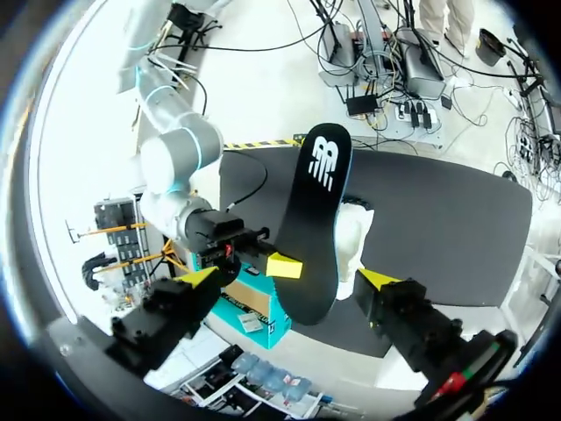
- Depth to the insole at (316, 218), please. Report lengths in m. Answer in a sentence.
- The insole at (316, 218) sits about 0.199m away.
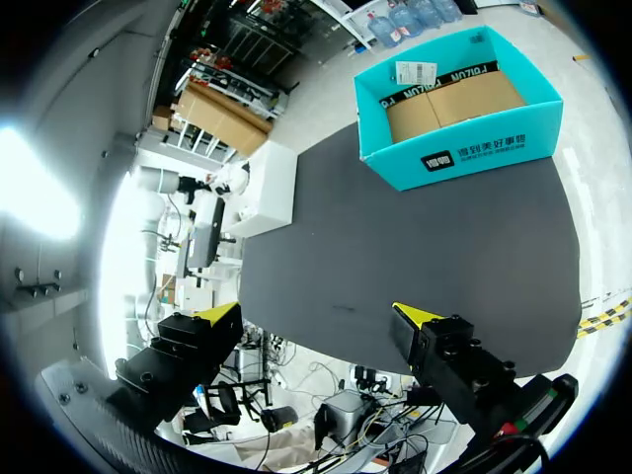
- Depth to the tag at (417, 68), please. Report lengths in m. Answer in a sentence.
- The tag at (417, 68) sits about 0.351m away.
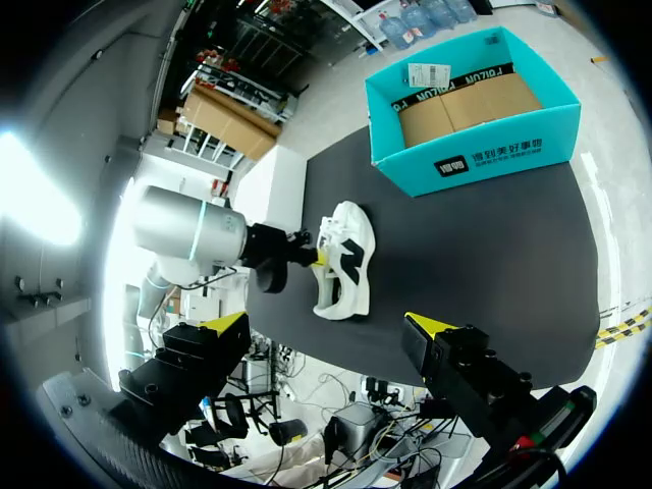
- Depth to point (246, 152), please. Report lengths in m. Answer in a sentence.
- Point (246, 152) sits about 3.593m away.
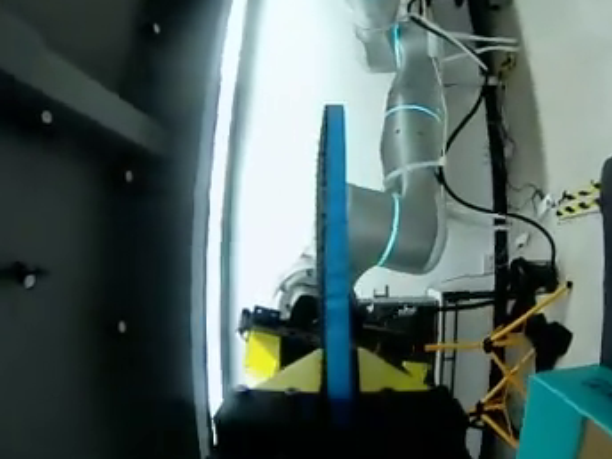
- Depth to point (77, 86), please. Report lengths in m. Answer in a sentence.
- Point (77, 86) sits about 2.171m away.
